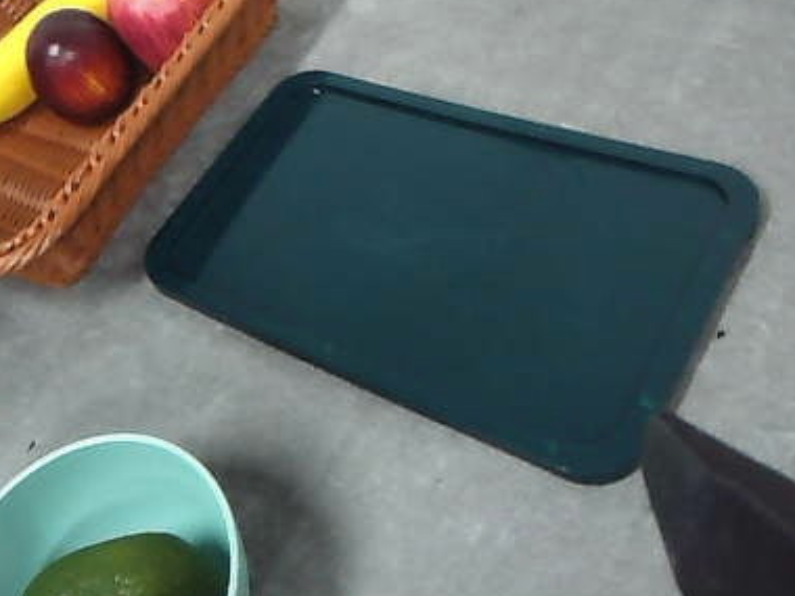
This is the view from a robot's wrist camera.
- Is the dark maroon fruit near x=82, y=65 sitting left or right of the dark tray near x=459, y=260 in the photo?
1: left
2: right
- 1
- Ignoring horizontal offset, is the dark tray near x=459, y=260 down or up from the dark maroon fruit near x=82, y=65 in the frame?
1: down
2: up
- 1
